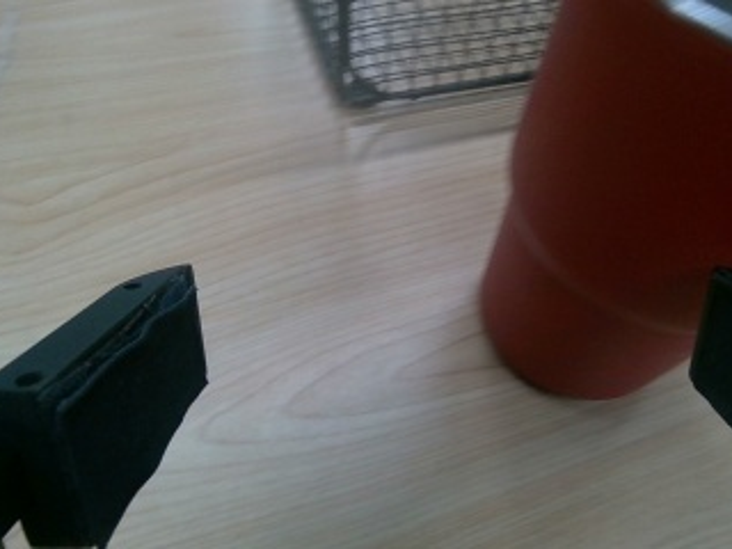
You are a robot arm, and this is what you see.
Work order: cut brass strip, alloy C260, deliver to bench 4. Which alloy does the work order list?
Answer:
The work order lists alloy C260.
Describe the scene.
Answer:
A red cup with a silvery top edge stands on a pale wood-grain surface, partly out of frame on the right. Part of a dark wire mesh basket is visible at the top. Black gripper fingers reach in from the left and right edges.
Is pixel x=316, y=520 located more distant from the camera compared to pixel x=145, y=264? Answer in JSON.
Answer:
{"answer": false}
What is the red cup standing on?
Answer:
The red cup is standing on a light wood-grain surface.
What's the distance between pixel x=42, y=28 and pixel x=168, y=124? Use m. Answer in JSON.
Answer:
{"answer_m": 0.110}
If you stretched a string from the red cup at pixel x=689, y=195 straight to pixel x=316, y=520, how long would it be? Use m. Answer in JSON.
Answer:
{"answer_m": 0.133}
Check whether the distance from the camera to the red cup at pixel x=689, y=195 is below 0.04 meters. Answer in JSON.
Answer:
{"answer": false}
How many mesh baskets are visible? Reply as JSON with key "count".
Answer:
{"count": 1}
